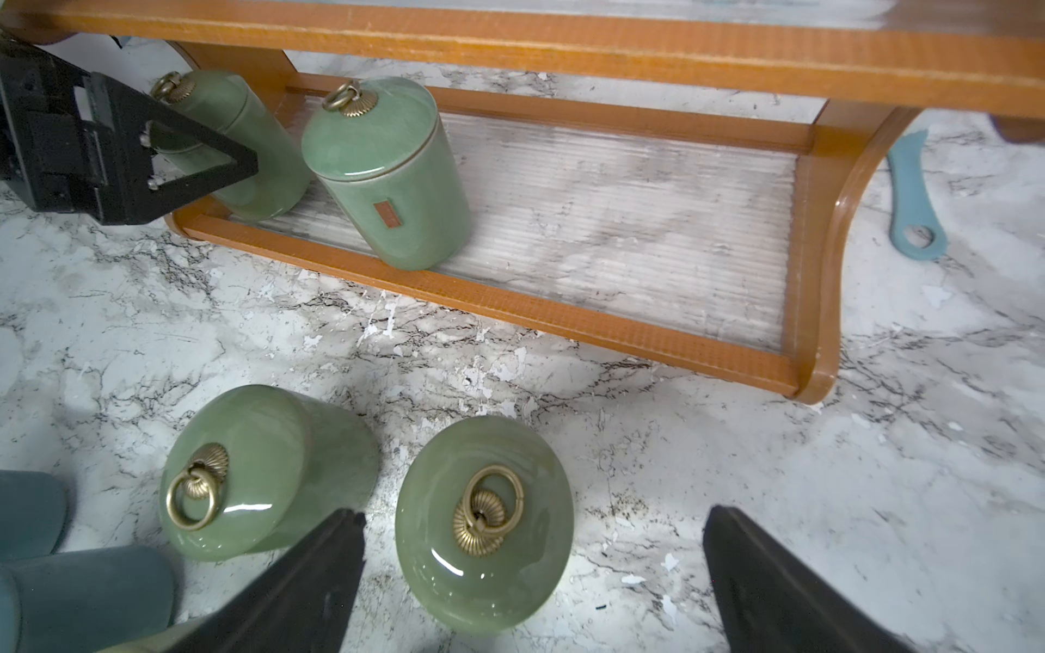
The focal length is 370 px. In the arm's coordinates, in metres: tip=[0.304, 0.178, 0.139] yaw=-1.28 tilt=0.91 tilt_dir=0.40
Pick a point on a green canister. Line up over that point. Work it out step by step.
Green canister: pixel (486, 527)
Going straight down, the gripper lands at: (544, 524)
Gap right in the picture ≈ -0.020 m
Gap up in the picture ≈ 0.000 m
Picture right, in the arm's axes = (cos(yaw), sin(yaw)) = (cos(-1.28), sin(-1.28)) = (0.287, -0.958)
Picture up, in the arm's axes = (-sin(yaw), cos(yaw)) = (0.958, 0.287)
Move = gap right · picture right + gap up · picture up = -0.020 · (0.287, -0.958) + 0.000 · (0.958, 0.287) = (-0.006, 0.019) m
New position = tip + move = (0.304, 0.178) + (-0.006, 0.019) = (0.298, 0.197) m
Distance to move = √((-0.006)² + 0.019²) = 0.01992 m
Lined up already (within 0.02 m)? 0.01992 < 0.02, so yes
